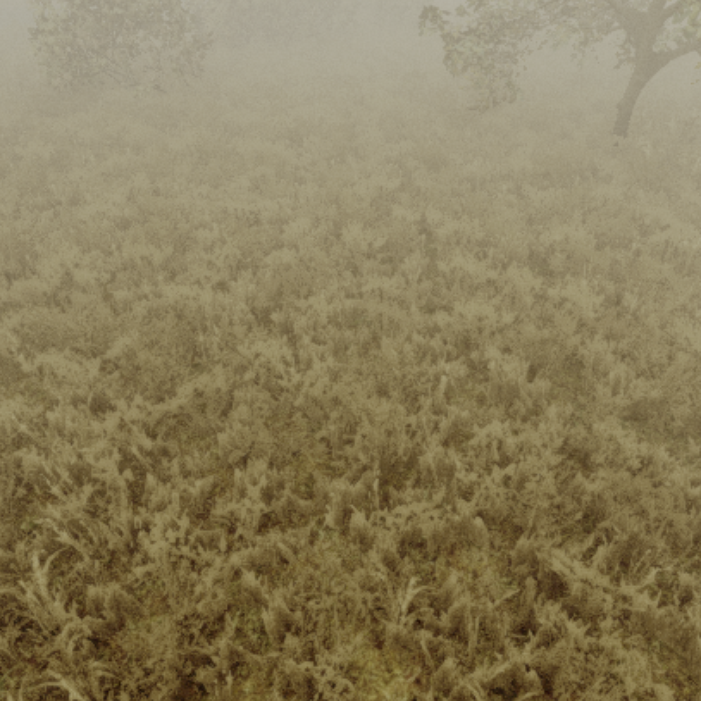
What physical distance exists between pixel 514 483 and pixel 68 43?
13.7m

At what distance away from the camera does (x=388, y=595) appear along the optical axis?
3.49m

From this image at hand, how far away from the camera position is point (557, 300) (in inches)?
228

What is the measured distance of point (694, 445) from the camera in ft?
15.0

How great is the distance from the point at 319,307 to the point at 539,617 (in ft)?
11.7

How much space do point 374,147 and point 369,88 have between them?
383 cm

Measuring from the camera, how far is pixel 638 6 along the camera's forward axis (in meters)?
10.8

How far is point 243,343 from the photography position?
5548 mm

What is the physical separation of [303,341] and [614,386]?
3.12 m

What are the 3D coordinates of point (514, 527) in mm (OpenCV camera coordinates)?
(1274, 1351, 4206)

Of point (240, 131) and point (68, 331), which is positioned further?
point (240, 131)

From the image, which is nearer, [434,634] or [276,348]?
[434,634]

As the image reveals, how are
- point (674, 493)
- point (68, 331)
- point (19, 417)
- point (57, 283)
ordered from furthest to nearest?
point (57, 283) → point (68, 331) → point (19, 417) → point (674, 493)

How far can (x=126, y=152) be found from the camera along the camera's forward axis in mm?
10892

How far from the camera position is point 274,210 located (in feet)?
27.0

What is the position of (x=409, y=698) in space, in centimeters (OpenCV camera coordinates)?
(37, 206, 341)

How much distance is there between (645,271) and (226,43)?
16434 millimetres

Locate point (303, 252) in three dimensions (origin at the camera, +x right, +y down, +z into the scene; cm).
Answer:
(-57, -129, 720)

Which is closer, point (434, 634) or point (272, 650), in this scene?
point (272, 650)

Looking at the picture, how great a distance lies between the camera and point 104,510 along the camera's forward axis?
15.3ft

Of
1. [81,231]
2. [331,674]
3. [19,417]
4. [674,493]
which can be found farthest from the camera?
[81,231]

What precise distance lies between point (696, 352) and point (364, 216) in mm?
4693

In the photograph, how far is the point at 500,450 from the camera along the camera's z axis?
14.9 ft
